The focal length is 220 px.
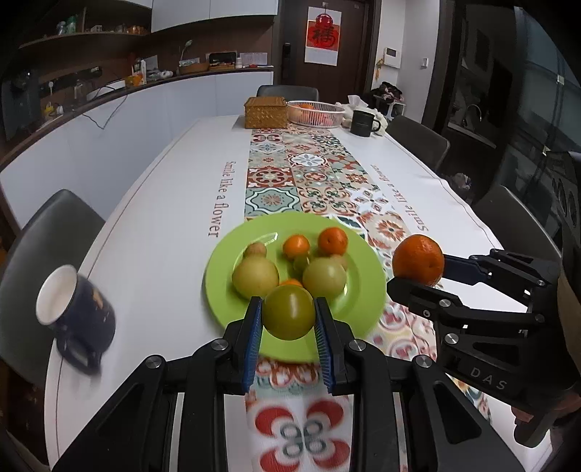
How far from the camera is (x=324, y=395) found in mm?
181

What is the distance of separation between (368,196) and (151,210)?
437mm

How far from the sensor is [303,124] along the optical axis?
0.798 meters

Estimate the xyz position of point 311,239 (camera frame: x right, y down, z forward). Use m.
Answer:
(0.033, -0.011, 0.318)

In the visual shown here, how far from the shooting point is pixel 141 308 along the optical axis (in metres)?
0.230

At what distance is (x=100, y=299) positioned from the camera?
0.603 ft

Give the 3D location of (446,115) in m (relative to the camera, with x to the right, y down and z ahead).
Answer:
(1.340, -1.110, 1.285)

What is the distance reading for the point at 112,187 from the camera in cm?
86.9

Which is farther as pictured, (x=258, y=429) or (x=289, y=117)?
(x=289, y=117)

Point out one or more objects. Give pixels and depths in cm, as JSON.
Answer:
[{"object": "green plate", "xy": [367, 290], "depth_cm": 25.3}, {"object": "green fruit", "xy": [288, 317], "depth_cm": 10.2}]

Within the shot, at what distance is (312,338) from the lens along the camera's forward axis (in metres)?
0.210

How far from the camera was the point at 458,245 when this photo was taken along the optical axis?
0.348m

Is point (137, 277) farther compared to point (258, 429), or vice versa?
point (137, 277)

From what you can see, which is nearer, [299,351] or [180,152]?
[299,351]

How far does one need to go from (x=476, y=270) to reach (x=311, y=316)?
12.2cm

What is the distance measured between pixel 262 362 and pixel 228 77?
189.5 cm

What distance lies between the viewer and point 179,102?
1403 millimetres

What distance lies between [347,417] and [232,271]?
0.688 feet
